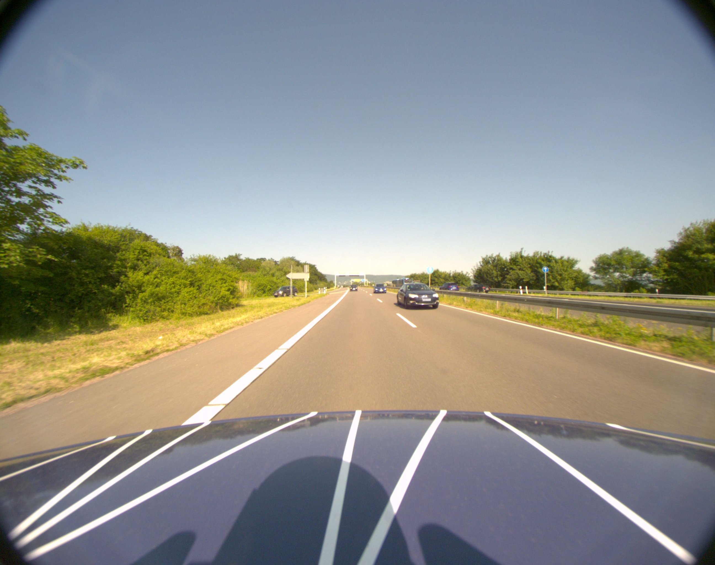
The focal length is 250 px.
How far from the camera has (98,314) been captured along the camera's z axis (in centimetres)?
1187

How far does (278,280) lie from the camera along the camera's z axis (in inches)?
1810

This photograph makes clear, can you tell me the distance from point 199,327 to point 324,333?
6.67 meters

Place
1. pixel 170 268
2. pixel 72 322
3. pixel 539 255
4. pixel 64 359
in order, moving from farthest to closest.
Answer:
pixel 539 255, pixel 170 268, pixel 72 322, pixel 64 359

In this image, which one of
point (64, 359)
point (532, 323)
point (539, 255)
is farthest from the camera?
point (539, 255)

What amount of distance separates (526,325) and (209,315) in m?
16.2

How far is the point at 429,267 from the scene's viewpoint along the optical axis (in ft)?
88.3

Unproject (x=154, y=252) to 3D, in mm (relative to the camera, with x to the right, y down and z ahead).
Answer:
(-12965, -2049, 15904)

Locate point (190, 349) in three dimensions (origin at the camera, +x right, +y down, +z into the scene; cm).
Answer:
(-466, 177, 694)

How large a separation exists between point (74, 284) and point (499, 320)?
18821 millimetres

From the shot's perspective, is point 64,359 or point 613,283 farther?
point 613,283

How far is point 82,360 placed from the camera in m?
6.54

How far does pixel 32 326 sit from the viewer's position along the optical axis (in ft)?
35.8

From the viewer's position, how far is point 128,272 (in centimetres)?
1302

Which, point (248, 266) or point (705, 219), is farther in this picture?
point (248, 266)

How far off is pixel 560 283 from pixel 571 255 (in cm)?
633

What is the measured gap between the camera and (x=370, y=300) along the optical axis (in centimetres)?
2374

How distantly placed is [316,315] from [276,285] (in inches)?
1369

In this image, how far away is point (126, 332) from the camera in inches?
430

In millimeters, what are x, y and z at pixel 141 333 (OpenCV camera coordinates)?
(-8872, 1959, 10224)

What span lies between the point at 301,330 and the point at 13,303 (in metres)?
12.2

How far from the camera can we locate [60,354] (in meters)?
7.30

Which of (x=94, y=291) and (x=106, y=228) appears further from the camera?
(x=106, y=228)
